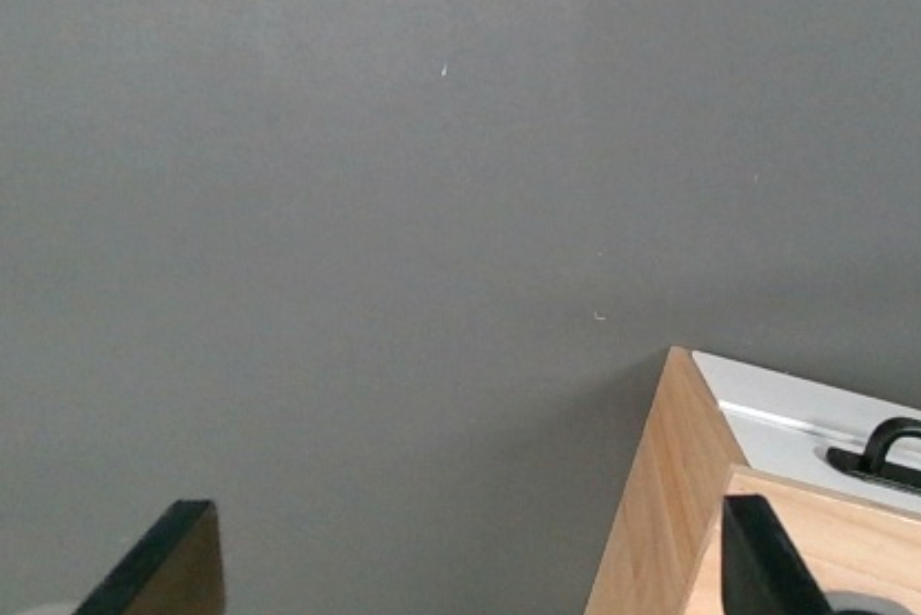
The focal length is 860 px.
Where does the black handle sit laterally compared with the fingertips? Approximately 21.0cm right.
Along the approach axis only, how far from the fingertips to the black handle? It's 29.2cm.
